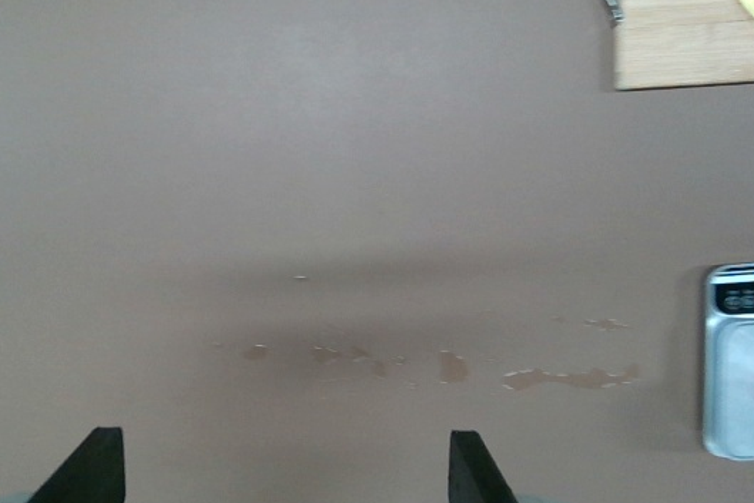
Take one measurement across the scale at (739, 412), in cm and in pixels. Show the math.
Real span ≈ 19.4 cm
Edge pixels: (739, 265), (739, 459)
Span in the image = 459 - 265 = 194 px
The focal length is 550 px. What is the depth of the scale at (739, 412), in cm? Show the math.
Depth = focal length * real span / span in the image = 550 * 19.4 / 194 = 55.0 cm
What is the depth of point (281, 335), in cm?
58.4
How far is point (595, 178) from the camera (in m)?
0.546
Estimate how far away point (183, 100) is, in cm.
55.3
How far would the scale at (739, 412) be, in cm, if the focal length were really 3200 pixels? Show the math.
Depth = focal length * real span / span in the image = 3200 * 19.4 / 194 = 320.0 cm
